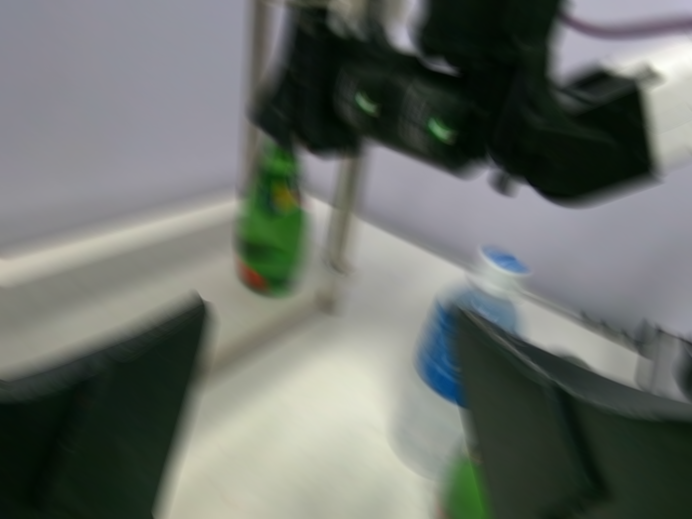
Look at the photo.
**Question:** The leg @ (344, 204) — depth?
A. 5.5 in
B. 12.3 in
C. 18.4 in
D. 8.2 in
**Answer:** C.

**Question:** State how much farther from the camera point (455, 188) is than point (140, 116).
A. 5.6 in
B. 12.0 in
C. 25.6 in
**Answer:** A.

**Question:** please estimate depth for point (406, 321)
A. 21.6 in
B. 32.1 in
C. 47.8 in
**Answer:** A.

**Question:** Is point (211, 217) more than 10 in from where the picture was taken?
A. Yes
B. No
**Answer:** A.

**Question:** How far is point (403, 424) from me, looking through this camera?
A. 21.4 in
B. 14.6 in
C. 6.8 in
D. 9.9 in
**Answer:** B.

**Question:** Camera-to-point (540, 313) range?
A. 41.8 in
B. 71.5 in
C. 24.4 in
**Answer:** C.

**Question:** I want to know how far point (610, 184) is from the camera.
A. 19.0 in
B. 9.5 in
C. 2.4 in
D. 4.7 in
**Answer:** B.

